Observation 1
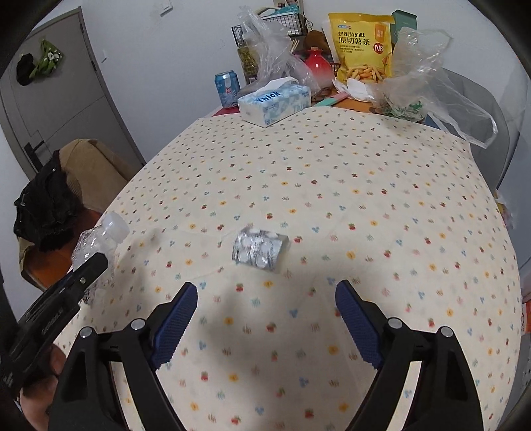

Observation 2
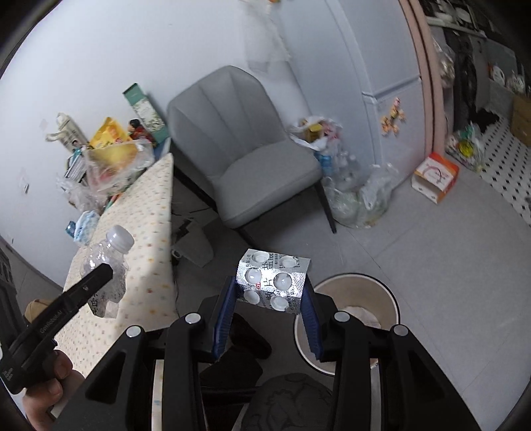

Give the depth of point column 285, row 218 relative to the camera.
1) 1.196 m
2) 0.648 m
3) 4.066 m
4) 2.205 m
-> 1
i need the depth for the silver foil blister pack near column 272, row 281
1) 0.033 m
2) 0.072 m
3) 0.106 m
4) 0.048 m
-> 3
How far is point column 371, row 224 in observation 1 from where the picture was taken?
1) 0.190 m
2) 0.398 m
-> 1
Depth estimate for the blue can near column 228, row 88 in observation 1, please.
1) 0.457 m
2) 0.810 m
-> 1
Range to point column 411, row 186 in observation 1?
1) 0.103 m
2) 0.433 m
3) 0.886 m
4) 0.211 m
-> 4
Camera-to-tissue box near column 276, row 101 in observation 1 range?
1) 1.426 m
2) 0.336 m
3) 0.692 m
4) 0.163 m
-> 2
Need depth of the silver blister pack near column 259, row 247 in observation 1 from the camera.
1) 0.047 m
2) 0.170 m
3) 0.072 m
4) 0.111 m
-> 2
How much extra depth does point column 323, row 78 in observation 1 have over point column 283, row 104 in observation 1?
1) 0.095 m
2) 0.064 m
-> 1
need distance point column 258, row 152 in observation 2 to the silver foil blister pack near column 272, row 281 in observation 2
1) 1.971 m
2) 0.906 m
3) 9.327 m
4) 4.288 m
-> 2
